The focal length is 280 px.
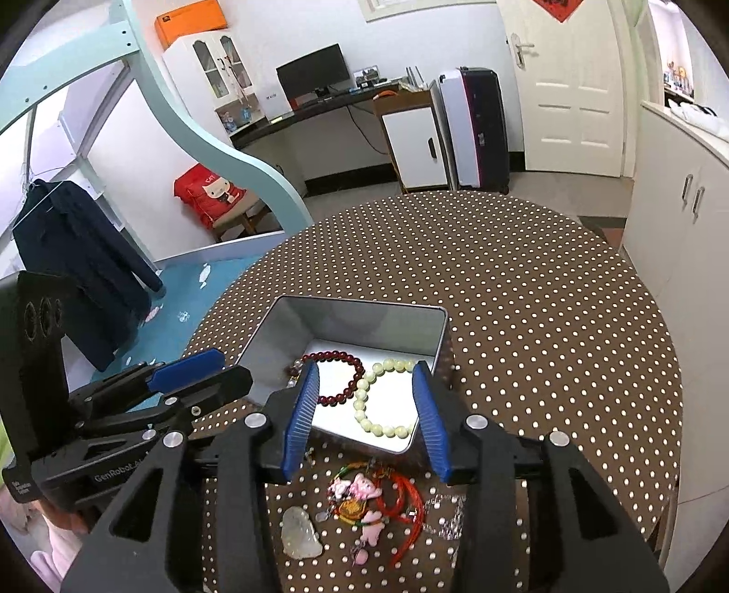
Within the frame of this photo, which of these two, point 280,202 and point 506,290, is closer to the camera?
point 506,290

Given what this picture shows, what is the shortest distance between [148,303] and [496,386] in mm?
1465

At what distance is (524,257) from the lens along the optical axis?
0.267m

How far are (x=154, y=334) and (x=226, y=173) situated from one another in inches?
28.71

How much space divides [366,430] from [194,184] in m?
1.846

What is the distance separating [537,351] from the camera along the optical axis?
7.75 inches

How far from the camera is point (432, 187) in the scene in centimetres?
153.9

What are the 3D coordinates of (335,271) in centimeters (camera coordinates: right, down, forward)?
(-3.6, -3.1, 34.9)

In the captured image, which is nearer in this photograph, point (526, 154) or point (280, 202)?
point (280, 202)

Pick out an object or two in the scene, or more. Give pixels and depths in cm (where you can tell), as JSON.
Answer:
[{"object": "pale yellow bead bracelet", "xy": [379, 398]}, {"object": "silver metal box", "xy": [356, 319], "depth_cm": 22.3}, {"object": "round brown dotted table", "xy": [526, 296], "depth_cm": 23.5}, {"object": "pale stone pendant", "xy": [298, 534], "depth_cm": 14.5}, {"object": "dark red bead bracelet", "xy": [340, 378]}]

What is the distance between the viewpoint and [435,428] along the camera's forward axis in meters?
0.079

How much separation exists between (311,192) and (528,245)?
2.458m

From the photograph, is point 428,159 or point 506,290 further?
point 428,159

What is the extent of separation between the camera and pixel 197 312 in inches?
35.77

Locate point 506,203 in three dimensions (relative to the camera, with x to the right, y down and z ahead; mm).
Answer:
(193, -126, 338)

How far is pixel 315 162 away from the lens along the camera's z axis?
7.350 feet

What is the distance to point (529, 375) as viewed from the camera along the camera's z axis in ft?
0.614

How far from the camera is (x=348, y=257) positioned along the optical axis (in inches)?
14.30
